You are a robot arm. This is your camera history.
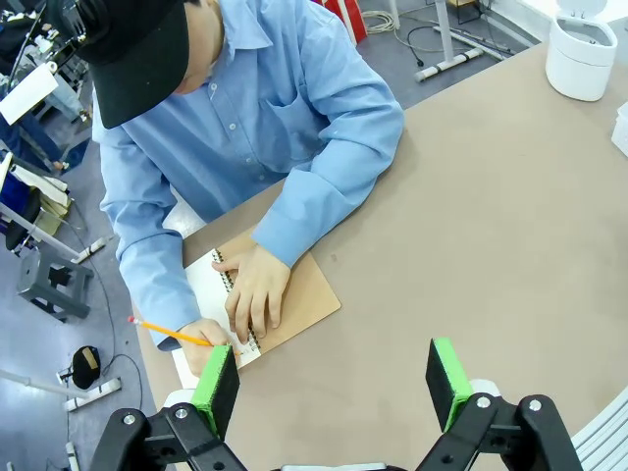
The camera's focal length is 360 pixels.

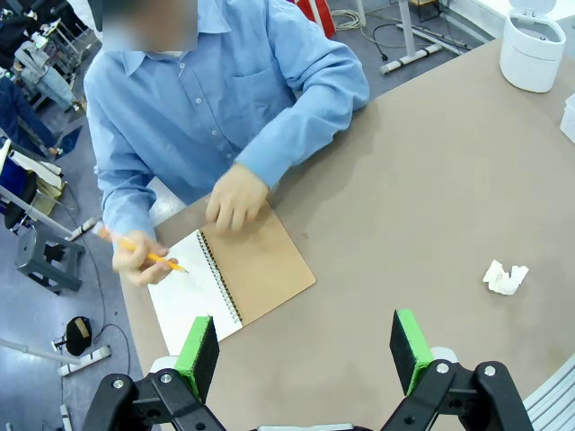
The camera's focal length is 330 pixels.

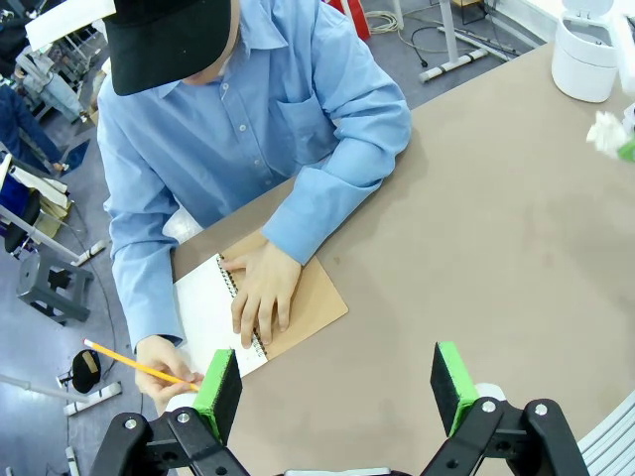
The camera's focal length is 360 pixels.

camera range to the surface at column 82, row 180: 253.0 cm
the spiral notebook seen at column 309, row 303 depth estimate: 51.4 cm
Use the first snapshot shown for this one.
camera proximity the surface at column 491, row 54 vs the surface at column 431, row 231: The surface at column 431, row 231
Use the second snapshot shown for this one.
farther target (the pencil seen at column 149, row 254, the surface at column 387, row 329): The pencil seen at column 149, row 254
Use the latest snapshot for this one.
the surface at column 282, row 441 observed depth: 43.5 cm
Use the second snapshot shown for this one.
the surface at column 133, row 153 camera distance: 60.9 cm
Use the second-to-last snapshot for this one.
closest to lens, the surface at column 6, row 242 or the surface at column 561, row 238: The surface at column 561, row 238
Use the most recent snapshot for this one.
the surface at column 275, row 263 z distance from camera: 51.2 cm
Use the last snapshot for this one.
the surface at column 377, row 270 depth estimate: 50.5 cm
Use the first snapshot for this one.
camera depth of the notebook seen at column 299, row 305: 51.2 cm
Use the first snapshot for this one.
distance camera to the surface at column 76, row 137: 294.6 cm
